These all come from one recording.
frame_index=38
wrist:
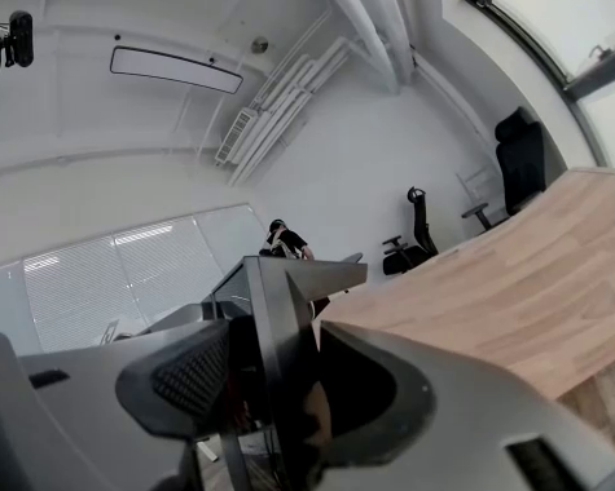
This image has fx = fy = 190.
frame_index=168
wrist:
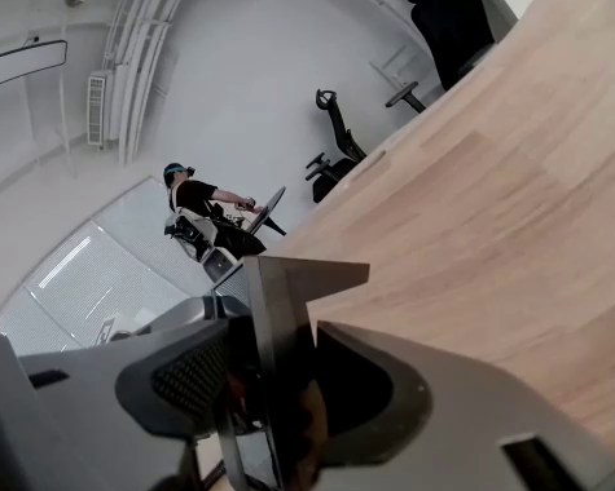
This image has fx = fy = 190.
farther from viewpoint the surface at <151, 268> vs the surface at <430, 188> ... the surface at <151, 268>
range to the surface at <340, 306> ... 0.2 m
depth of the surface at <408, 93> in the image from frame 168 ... 0.9 m
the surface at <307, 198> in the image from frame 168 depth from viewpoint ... 2.3 m
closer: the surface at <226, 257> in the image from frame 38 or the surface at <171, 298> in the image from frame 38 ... the surface at <171, 298> in the image from frame 38
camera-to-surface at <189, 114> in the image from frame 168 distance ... 1.8 m
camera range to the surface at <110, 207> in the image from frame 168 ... 1.7 m
